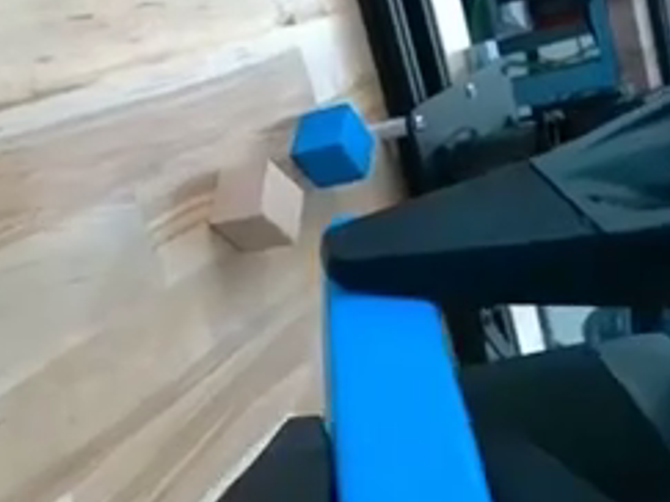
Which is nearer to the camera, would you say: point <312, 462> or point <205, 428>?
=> point <312, 462>
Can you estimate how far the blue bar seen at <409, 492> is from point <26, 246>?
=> 258 mm
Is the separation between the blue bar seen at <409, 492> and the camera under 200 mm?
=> yes
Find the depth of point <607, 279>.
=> 133 mm
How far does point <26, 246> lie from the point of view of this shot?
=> 310 mm
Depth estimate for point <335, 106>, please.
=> 519 mm
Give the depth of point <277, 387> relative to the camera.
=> 428 mm
